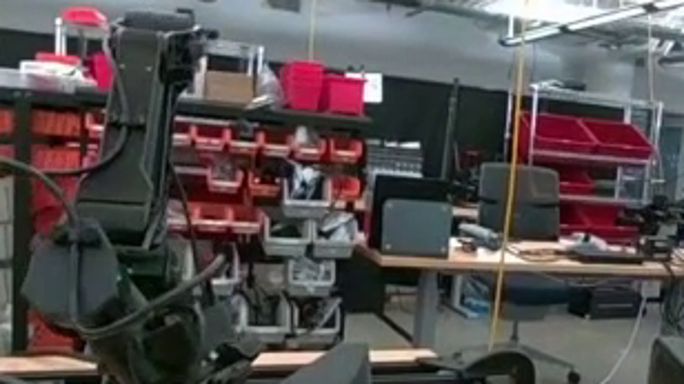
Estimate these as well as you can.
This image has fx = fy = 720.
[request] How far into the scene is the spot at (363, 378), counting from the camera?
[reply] 9.3 centimeters
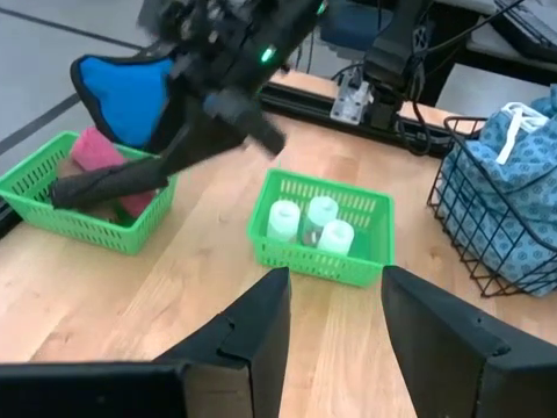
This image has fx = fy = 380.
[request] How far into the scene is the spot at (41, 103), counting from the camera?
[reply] 202.2 centimeters
